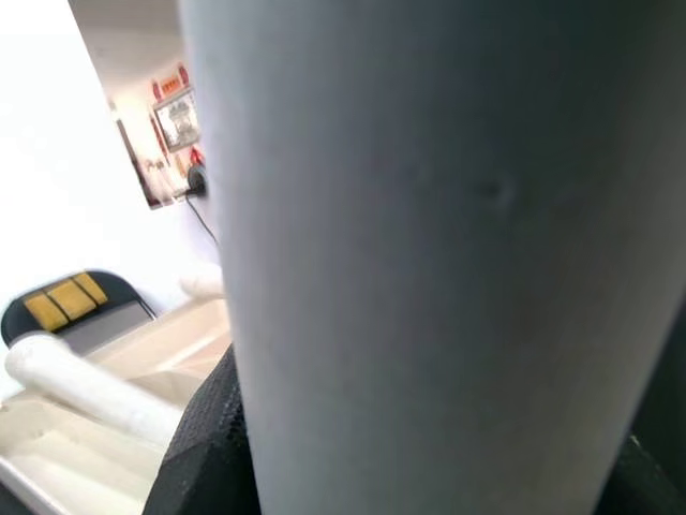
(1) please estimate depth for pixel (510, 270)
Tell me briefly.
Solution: Somewhere near 4.4 cm.
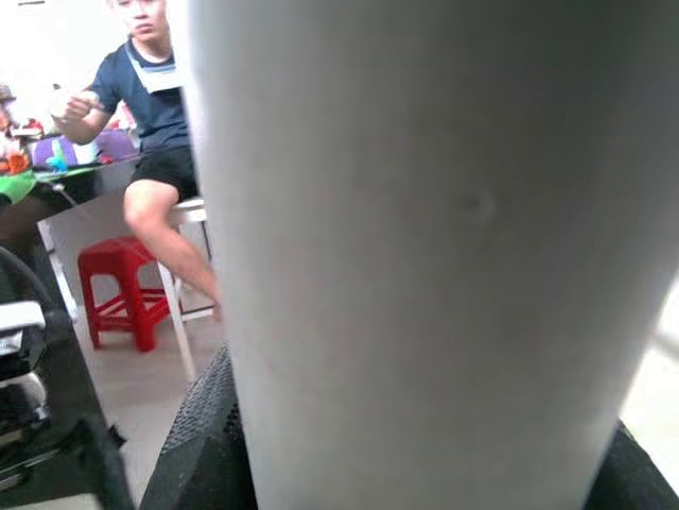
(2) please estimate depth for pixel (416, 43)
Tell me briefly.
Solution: Somewhere near 3.6 cm.
